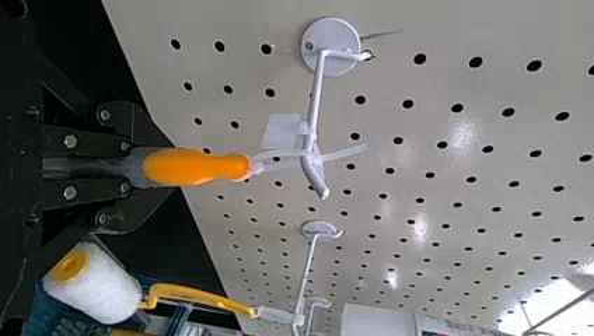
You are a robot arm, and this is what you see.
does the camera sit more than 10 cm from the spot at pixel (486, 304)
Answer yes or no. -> yes
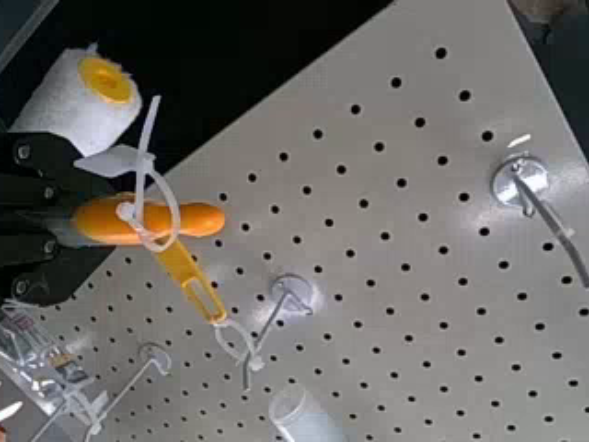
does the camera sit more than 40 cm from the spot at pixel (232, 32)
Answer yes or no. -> no
